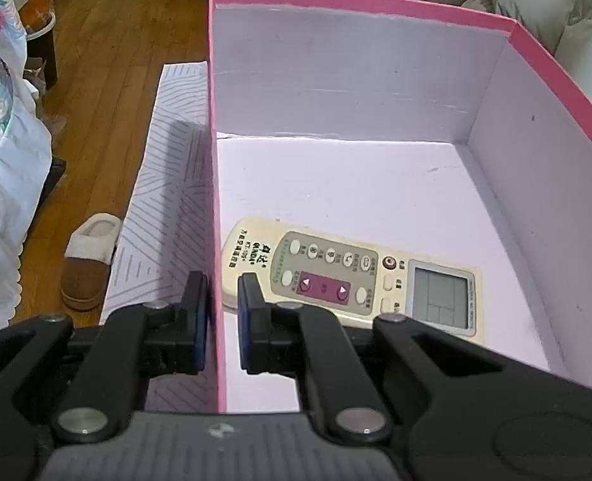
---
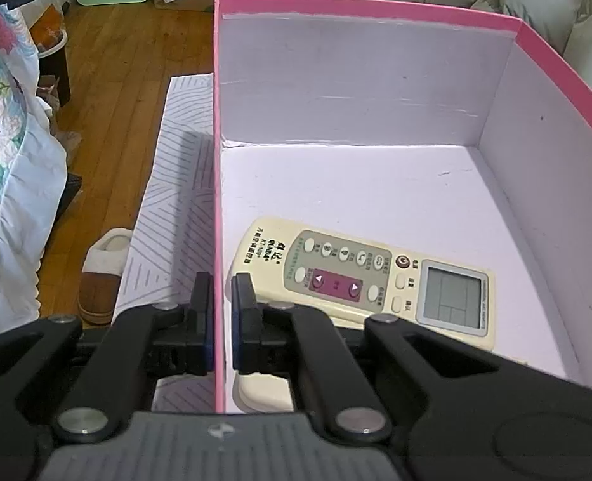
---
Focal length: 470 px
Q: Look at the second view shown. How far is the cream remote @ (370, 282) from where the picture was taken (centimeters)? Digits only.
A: 23.9
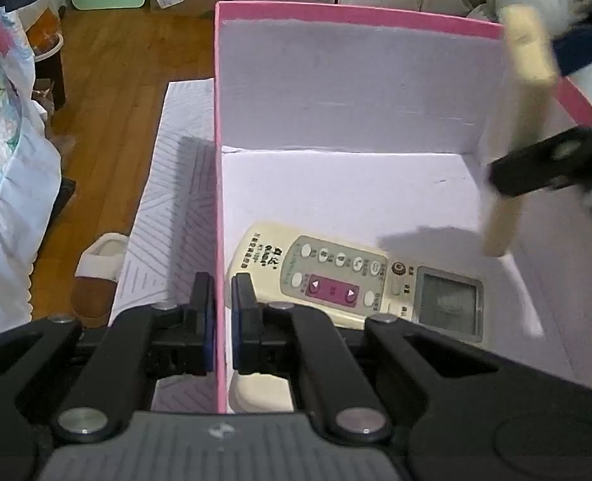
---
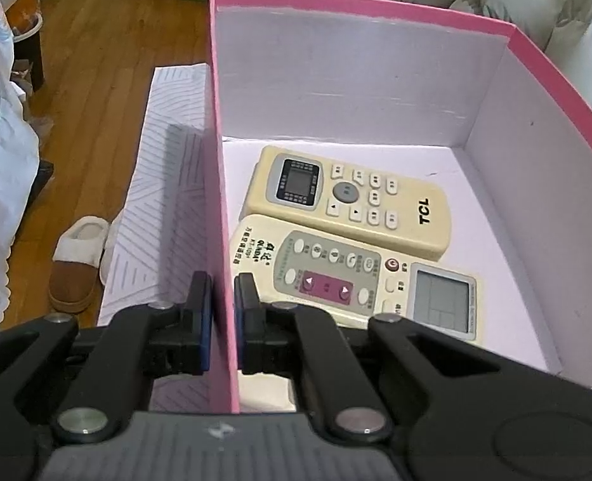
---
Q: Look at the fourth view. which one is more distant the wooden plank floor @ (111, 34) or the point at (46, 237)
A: wooden plank floor @ (111, 34)
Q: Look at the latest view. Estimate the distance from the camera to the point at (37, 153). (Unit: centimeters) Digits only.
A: 98.7
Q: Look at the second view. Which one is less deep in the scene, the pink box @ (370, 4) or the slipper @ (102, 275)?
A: pink box
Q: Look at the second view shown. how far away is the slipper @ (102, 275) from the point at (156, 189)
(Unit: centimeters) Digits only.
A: 82.2
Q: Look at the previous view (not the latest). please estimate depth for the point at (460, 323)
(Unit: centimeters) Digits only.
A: 23.4
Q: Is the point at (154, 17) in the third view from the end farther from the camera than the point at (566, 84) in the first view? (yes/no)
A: Yes.
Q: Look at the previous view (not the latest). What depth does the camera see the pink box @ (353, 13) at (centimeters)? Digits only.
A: 25.4
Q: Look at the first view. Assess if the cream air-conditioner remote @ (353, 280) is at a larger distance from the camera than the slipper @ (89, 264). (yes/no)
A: No.
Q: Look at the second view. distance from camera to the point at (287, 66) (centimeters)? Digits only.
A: 27.6
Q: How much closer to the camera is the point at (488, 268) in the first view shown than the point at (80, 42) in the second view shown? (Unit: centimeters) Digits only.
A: 148.4
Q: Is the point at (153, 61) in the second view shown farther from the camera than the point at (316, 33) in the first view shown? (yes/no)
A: Yes.
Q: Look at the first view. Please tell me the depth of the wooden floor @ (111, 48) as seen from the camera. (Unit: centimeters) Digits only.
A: 161.9
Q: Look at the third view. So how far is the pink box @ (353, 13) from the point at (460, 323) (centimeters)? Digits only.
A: 18.3
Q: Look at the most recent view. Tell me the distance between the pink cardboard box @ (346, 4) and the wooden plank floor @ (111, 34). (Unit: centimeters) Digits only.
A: 175.9
